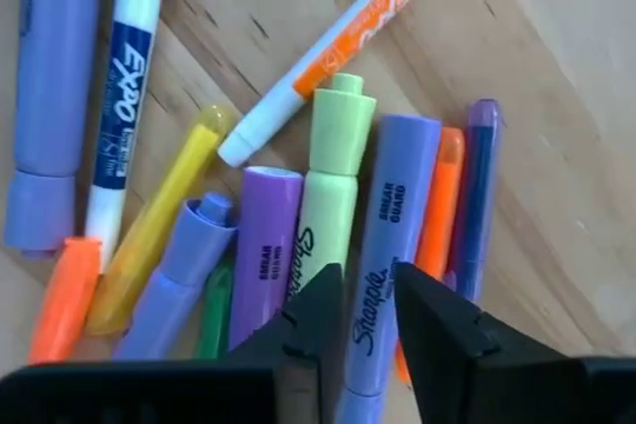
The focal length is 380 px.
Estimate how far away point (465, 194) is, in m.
0.12
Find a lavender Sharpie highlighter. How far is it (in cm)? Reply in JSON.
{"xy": [411, 133], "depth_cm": 10.9}
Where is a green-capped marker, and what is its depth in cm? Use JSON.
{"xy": [343, 107], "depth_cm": 10.8}
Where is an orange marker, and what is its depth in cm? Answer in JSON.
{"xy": [71, 289], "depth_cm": 11.5}
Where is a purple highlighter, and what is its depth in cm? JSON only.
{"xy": [272, 184], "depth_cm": 11.1}
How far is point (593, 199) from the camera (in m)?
0.13
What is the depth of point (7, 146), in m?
0.12
